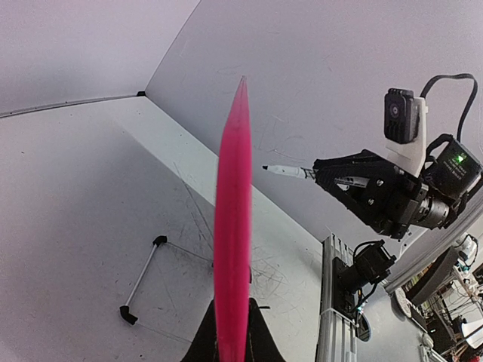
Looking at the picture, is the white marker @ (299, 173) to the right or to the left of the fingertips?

Right

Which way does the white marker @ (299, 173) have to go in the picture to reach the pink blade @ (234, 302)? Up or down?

Down

